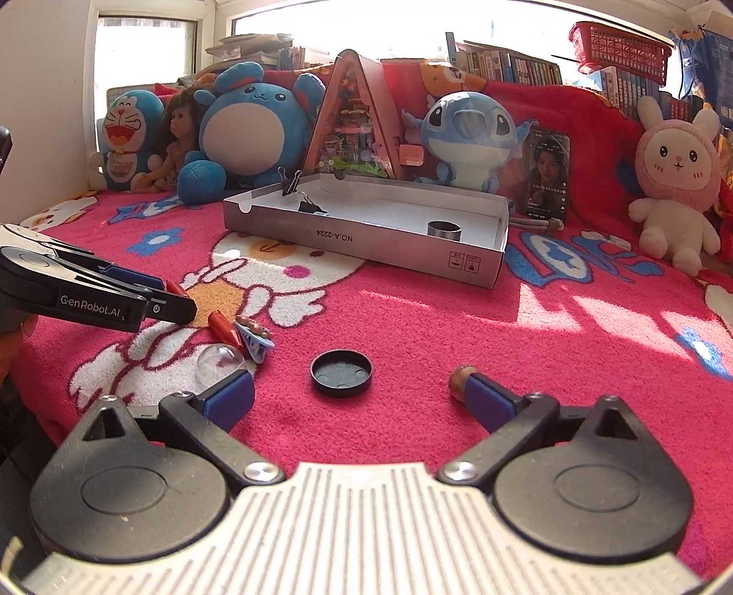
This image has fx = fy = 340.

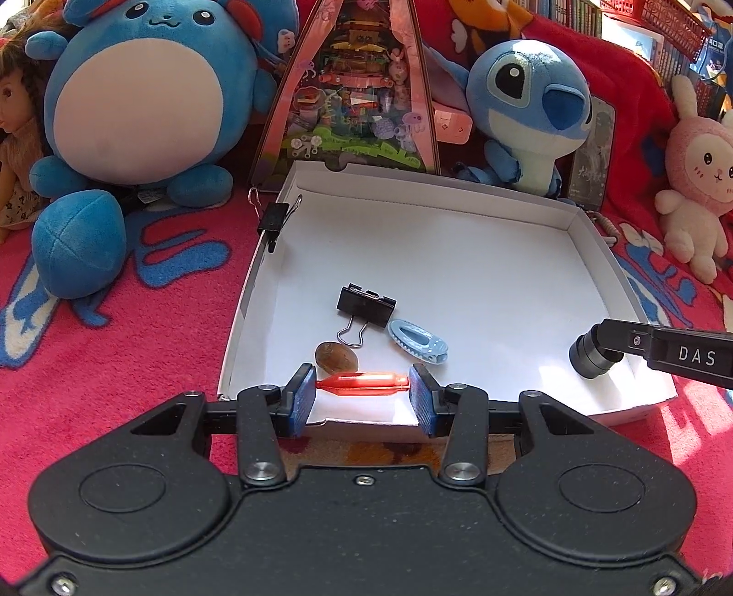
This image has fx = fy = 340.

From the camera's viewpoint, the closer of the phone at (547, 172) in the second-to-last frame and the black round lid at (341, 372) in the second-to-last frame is the black round lid.
